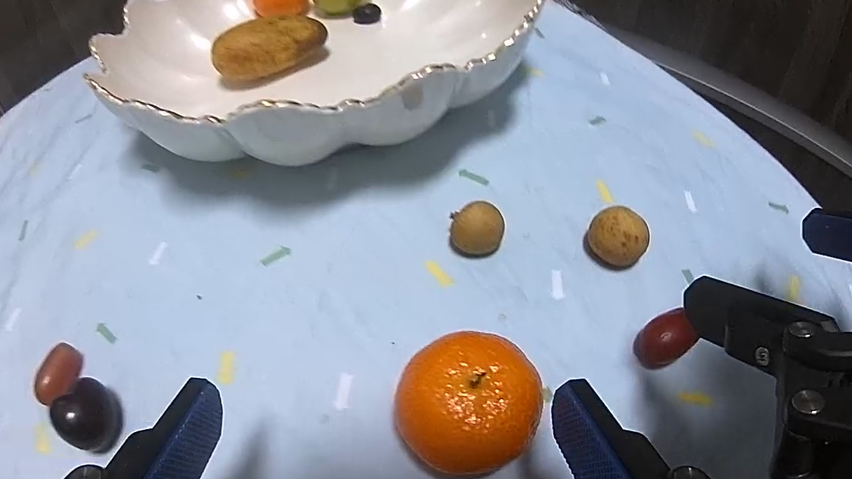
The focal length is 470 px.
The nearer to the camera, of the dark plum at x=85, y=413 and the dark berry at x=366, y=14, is the dark plum.
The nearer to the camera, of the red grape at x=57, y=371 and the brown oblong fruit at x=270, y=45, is the red grape.
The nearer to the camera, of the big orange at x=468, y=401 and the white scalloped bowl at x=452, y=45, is the big orange.
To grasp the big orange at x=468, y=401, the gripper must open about 5 centimeters.
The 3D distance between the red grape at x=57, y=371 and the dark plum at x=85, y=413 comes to 4 centimeters.
